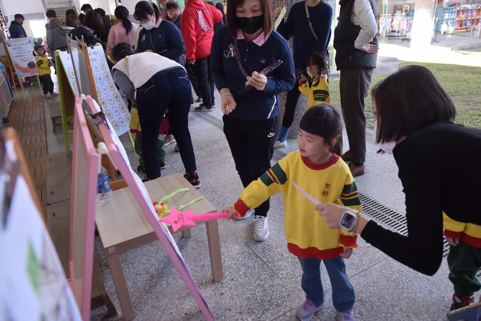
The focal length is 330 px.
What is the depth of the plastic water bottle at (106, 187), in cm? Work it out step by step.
Opposite edges: (100, 165), (109, 202)
Physical size ≈ 22.1 cm
Size in the image = √((109 - 100)² + (202 - 165)²) = 38 px
Distance = focal length · physical size / size in the image = 330 · 22.1 / 38 = 191.9 cm
